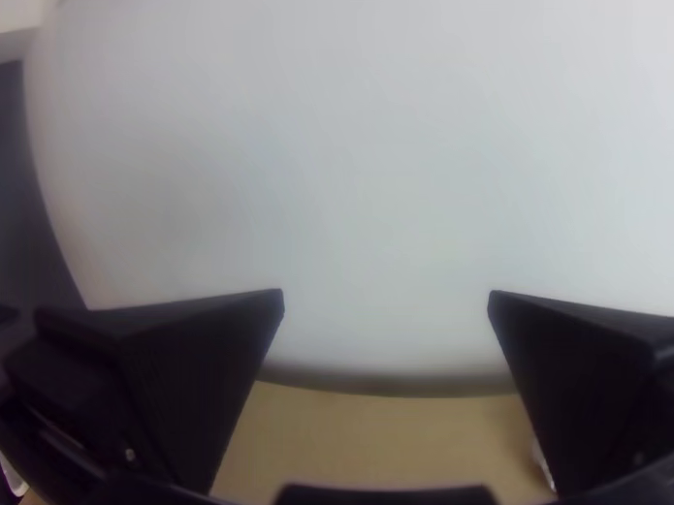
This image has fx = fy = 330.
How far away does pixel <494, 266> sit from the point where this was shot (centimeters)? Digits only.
50.0
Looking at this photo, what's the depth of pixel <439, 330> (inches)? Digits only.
23.6
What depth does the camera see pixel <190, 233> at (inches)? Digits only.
28.1
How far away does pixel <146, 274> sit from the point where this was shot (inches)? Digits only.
34.7
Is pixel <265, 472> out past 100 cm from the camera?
no
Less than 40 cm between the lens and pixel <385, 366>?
no
